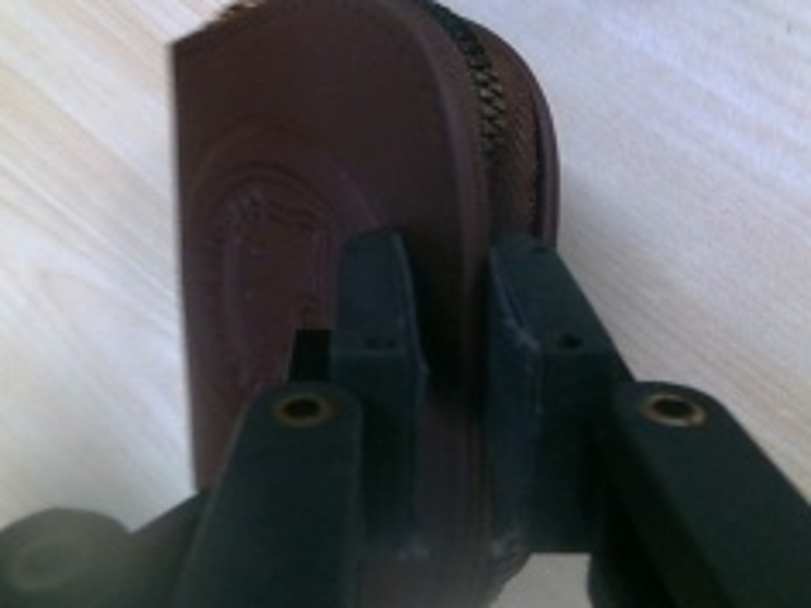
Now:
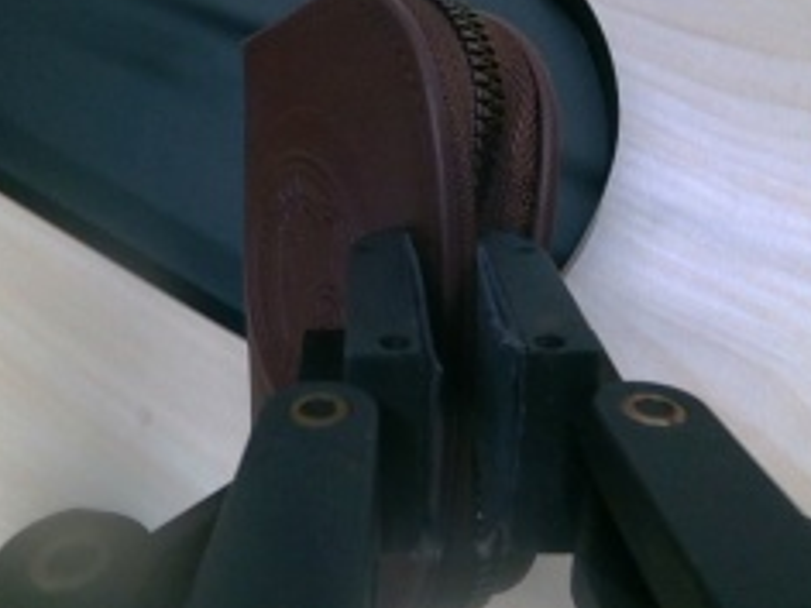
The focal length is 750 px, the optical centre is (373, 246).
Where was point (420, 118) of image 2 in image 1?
moved
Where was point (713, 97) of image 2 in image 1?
out of view
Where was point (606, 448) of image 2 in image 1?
on the gripper
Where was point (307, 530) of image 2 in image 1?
on the gripper
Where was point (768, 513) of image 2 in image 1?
on the gripper
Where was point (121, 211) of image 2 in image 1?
out of view
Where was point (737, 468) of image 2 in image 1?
on the gripper
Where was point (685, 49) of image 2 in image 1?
out of view
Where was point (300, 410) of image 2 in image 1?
on the gripper
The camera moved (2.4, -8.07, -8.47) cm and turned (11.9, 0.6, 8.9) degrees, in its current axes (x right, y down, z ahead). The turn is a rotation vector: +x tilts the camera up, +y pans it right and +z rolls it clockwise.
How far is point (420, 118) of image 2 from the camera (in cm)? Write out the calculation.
Same point in image 1: it moved, so can't triangulate
Depth ≈ 10.6 cm
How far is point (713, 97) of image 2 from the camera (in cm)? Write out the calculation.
Same point in image 1: out of view, so can't triangulate
Depth ≈ 23.4 cm
